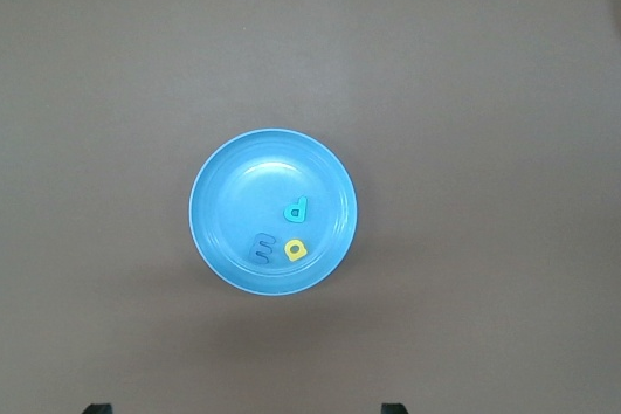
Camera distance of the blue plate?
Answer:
~54.7 cm
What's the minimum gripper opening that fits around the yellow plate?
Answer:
no yellow plate in view
